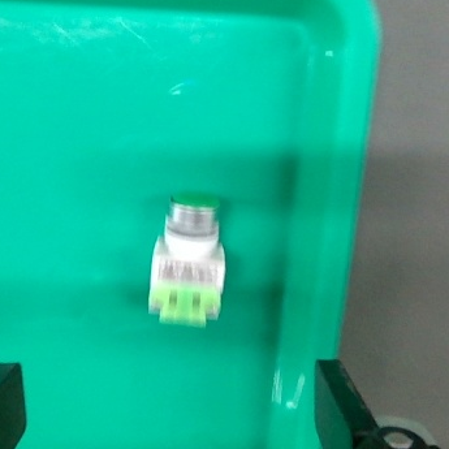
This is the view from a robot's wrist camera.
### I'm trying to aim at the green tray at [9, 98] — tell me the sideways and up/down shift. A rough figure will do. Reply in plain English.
Move 9 cm left and 11 cm up to align with the green tray.

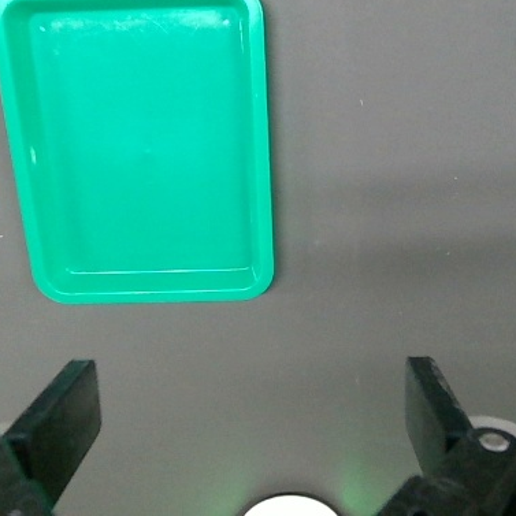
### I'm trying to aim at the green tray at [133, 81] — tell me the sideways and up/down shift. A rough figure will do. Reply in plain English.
Move 15 cm left and 14 cm up to align with the green tray.

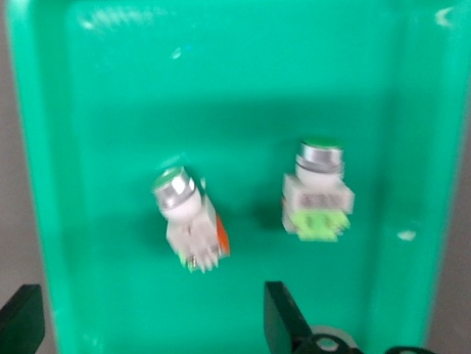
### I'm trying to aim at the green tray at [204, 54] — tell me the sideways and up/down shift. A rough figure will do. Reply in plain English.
Move 3 cm right and 12 cm up to align with the green tray.

